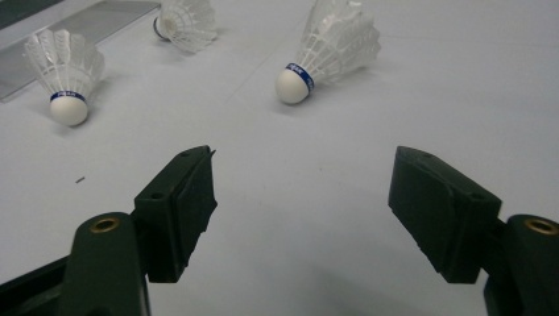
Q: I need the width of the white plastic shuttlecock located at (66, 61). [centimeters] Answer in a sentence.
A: Side to side, the width of the white plastic shuttlecock located at (66, 61) is about 5.7 cm.
